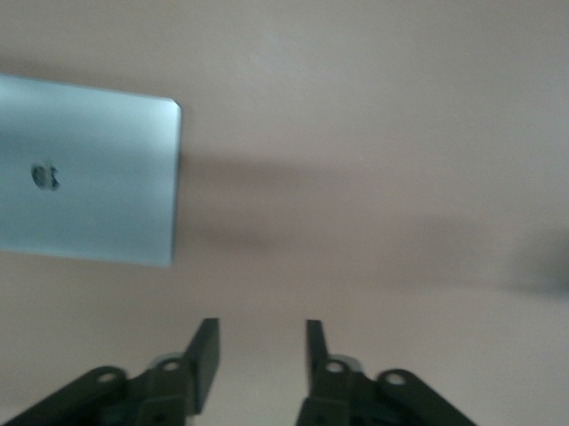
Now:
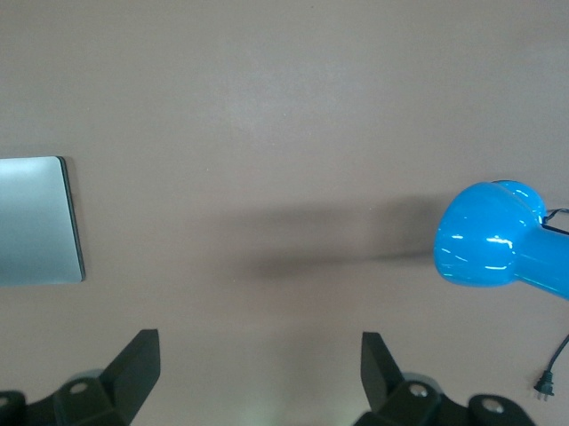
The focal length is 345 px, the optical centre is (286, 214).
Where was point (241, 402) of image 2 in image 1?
hidden
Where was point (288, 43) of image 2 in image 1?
[502, 23]
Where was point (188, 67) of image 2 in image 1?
[377, 23]
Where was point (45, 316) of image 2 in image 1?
[108, 297]
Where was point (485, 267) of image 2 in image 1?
out of view
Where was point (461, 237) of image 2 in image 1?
out of view
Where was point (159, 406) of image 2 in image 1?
[224, 410]
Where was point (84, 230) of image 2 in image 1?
[186, 201]
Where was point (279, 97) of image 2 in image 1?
[470, 87]
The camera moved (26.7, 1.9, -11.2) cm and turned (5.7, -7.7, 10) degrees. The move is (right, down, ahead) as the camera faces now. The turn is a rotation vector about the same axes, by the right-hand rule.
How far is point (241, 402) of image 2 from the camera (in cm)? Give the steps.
Same point in image 1: hidden, so can't triangulate
Estimated depth ≈ 62.8 cm
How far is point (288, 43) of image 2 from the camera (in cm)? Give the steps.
Same point in image 1: (502, 23)
Lens distortion: small
With the camera's turn undone = (502, 23) rotated by (-5.7, 7.7, -10) degrees = (521, 12)
Disparity in x = 521 − 288 = 233 px
Pixels from centre = 521 − 286 = 235 px
Depth = (focal length × move right − pixels from centre × move ahead) / disparity = (345 × 26.7 − 235 × (-11.2)) / 233 = (9211.5 − (-2632)) / 233 = 11843.5 / 233 = 50.8 cm
